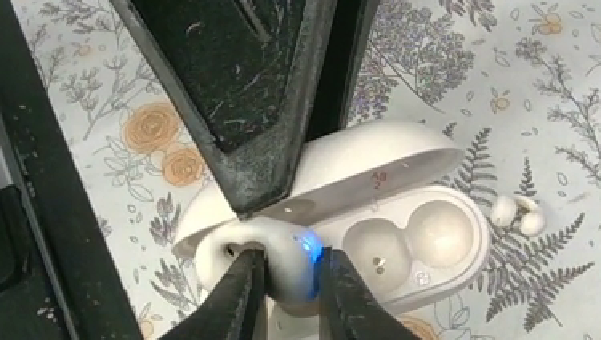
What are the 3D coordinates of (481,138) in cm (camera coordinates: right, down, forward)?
(10.3, -1.8, 39.6)

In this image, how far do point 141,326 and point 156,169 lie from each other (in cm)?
10.1

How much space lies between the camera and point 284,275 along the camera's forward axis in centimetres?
14.2

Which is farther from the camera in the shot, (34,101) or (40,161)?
(34,101)

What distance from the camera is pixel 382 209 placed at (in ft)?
0.50

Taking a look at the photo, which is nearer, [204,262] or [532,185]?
[204,262]

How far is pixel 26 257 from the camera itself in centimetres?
40.6

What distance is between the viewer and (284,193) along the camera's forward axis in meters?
0.14

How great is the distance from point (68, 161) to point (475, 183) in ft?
0.85

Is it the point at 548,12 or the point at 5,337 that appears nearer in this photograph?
the point at 5,337

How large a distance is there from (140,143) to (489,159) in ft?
0.70

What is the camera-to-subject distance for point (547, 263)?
0.35 metres

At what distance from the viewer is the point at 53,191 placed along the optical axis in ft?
1.45

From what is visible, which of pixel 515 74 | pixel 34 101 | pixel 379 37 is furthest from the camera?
pixel 34 101

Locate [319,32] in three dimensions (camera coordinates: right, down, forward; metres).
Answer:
(0.004, -0.028, 0.142)

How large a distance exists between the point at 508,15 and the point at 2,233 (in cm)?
33.9

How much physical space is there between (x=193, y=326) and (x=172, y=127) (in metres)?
0.35

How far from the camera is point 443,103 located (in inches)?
16.30

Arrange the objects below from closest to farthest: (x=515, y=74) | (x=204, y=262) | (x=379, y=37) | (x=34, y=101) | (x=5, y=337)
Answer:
(x=204, y=262) < (x=5, y=337) < (x=515, y=74) < (x=379, y=37) < (x=34, y=101)

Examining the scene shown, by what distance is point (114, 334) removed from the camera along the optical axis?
1.242ft

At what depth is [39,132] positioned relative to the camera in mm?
472

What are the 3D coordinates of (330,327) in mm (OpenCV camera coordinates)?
(5, 24, 104)
